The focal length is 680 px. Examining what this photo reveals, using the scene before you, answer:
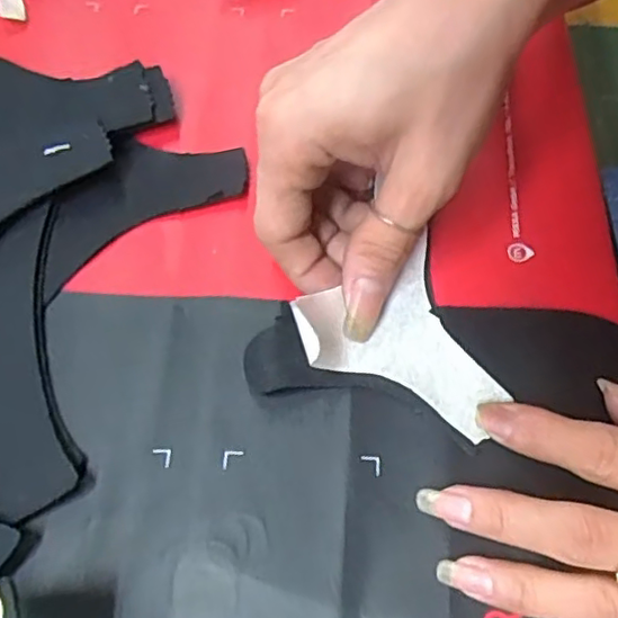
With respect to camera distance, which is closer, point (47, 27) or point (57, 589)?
point (57, 589)

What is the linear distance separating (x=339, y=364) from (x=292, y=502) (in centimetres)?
4.9

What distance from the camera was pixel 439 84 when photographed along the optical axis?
205mm

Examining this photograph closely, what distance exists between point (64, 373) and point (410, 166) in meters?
0.142

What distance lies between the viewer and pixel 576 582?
7.61 inches

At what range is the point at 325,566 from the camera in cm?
21.8

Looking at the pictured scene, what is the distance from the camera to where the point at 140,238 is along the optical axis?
0.279 metres

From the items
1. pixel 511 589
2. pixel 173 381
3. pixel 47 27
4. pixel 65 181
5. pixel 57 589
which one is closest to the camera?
pixel 511 589

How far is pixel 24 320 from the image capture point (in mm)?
259

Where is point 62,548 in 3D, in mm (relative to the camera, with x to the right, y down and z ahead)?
(-78, 77, 225)

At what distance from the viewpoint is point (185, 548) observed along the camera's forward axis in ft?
0.727

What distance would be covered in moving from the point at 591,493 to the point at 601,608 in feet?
0.121

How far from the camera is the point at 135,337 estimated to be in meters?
0.258

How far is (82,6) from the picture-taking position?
13.53 inches

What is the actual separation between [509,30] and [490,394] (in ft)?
0.394

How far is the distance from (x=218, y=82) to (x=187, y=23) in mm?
45

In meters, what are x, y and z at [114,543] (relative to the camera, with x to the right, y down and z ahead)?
(-0.062, 0.075, 0.226)

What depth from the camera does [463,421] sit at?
0.234m

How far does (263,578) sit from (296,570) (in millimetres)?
10

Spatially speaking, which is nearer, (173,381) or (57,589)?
(57,589)

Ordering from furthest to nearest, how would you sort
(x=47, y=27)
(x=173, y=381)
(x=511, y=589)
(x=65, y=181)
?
(x=47, y=27)
(x=65, y=181)
(x=173, y=381)
(x=511, y=589)

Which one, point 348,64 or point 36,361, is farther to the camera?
point 36,361

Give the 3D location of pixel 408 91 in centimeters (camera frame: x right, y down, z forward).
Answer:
(3.0, -6.6, 20.5)
